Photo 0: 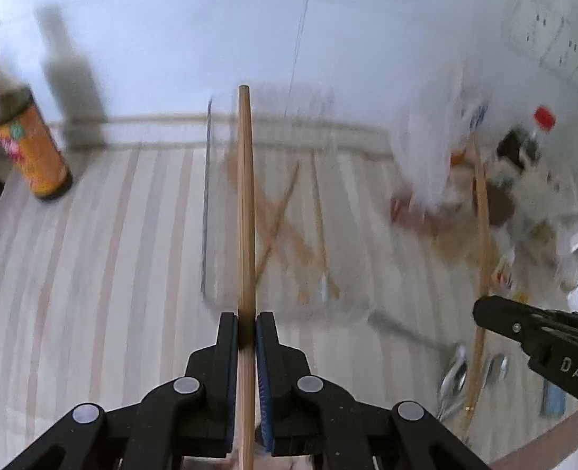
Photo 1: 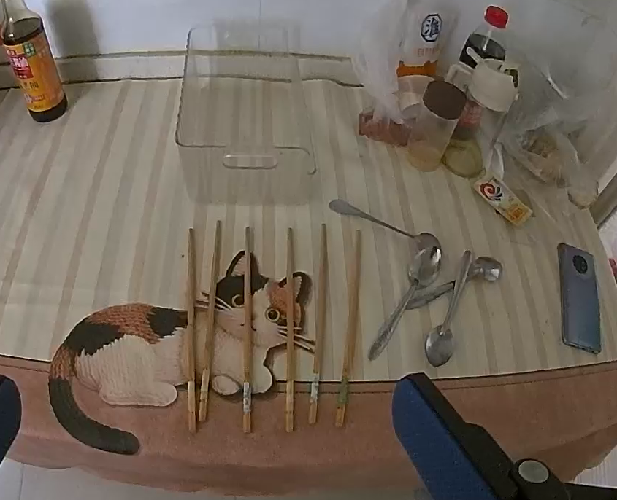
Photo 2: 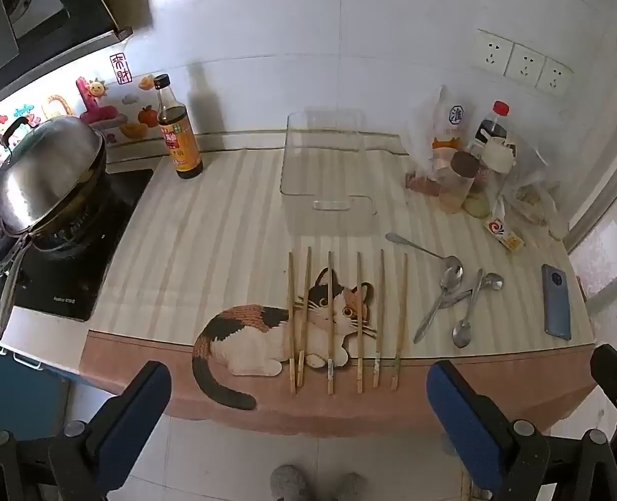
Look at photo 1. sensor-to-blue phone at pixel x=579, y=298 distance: 0.520 m
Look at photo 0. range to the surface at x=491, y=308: 0.166 m
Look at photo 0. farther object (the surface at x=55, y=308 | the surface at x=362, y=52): the surface at x=362, y=52
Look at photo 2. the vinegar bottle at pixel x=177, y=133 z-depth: 0.526 m
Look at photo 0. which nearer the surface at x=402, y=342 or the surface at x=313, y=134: the surface at x=402, y=342
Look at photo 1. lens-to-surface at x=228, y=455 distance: 0.374 m
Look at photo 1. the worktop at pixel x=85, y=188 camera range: 0.502 m
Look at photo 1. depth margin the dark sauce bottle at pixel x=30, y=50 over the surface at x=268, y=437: 0.065 m
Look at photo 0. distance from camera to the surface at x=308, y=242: 0.384 m
